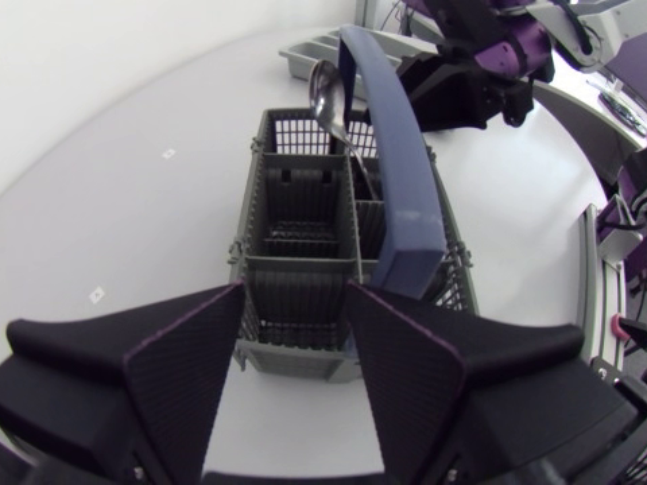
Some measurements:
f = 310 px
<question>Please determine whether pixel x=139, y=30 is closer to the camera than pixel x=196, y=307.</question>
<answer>No.</answer>
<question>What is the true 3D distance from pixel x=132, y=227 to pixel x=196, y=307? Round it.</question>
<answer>13 inches.</answer>
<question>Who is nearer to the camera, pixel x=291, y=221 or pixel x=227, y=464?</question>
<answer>Pixel x=227, y=464.</answer>
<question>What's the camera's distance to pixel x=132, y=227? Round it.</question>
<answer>13 inches.</answer>
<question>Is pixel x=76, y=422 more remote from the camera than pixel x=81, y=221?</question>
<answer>No.</answer>
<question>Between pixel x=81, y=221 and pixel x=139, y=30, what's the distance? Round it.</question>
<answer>17 inches.</answer>
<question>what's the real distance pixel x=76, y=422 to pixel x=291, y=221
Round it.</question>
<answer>11 inches.</answer>
